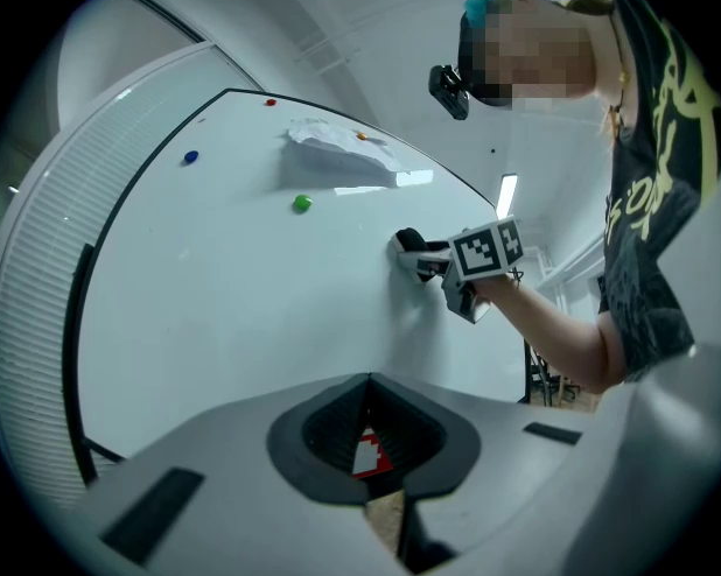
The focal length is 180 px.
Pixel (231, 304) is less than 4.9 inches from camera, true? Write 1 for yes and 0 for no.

0

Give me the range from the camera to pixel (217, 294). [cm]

21.1 centimeters

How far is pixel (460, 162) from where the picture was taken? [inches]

85.4 inches

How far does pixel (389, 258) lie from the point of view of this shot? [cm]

33.5 centimeters

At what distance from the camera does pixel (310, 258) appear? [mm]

277 millimeters

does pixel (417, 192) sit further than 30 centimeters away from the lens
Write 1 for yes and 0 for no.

1

